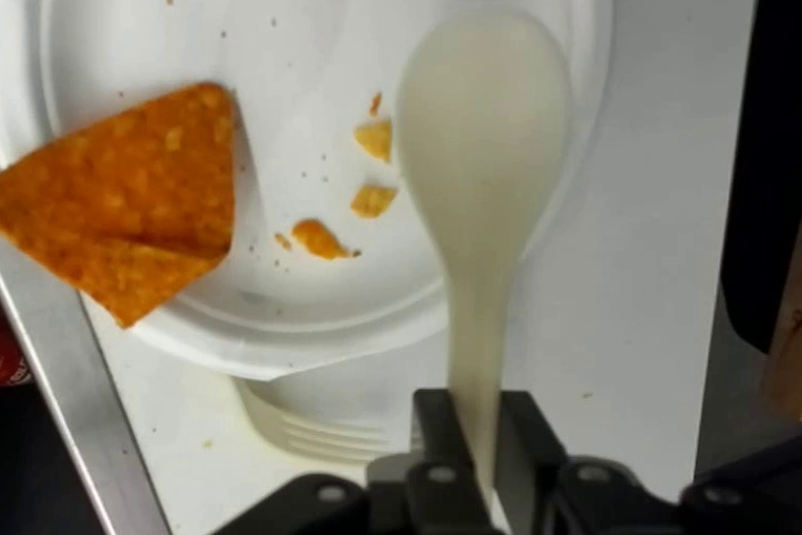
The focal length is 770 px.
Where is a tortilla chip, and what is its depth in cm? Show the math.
Location: (111, 205)
Edges: (41, 263), (231, 148)
Size in pixels = √((231 - 41)² + (263 - 148)²) = 222 px
Real size ≈ 5.1 cm
Depth = focal length × real size / size in pixels = 770 × 5.1 / 222 = 17.7 cm
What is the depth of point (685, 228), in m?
0.250
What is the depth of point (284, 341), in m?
0.212
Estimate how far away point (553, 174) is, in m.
0.170
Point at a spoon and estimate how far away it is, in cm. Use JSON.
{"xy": [485, 87], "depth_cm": 16.5}
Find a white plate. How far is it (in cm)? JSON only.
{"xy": [87, 45], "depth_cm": 16.9}
